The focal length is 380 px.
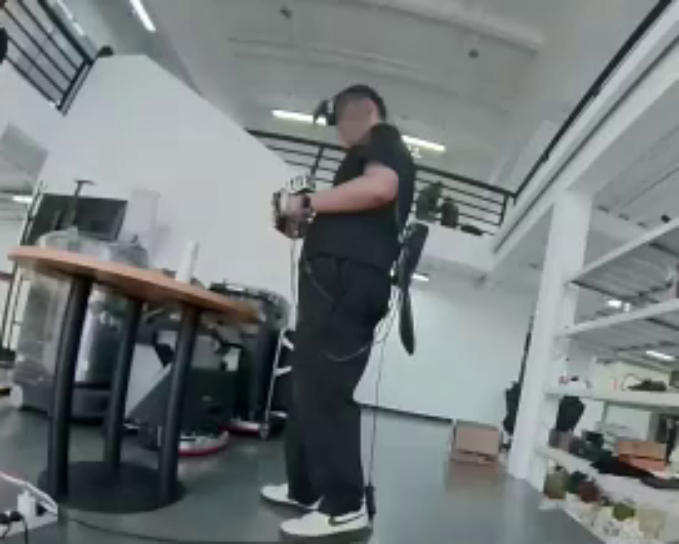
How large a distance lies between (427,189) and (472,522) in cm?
510.2

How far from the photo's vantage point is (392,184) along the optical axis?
136.4 centimetres

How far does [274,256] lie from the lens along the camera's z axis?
3.97 meters

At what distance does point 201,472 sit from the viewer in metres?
1.72

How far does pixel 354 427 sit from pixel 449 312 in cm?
490.6

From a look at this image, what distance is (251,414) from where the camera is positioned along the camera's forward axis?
272.4 centimetres

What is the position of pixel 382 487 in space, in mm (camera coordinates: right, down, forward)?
(161, 1140, 1844)

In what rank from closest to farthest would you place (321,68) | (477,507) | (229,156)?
(477,507), (229,156), (321,68)

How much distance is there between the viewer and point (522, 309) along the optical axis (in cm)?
571.5

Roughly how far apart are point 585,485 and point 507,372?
371.7 cm

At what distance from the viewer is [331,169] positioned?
601.0 centimetres

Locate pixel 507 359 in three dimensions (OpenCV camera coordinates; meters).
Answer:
(2.612, 1.340, 5.528)

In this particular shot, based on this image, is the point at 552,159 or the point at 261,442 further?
the point at 552,159

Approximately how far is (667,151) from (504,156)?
4.91 metres

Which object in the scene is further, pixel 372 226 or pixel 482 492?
pixel 482 492

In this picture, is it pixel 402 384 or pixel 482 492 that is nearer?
pixel 482 492

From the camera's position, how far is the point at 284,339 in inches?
112.07

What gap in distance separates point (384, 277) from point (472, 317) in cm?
489.1

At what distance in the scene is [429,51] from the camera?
5995 mm

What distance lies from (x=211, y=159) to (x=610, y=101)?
3.66m

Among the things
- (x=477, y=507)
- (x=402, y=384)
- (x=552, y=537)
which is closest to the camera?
(x=552, y=537)

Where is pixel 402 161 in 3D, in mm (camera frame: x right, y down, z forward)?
(215, -417, 1467)

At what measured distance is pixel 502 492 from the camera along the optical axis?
1901 mm
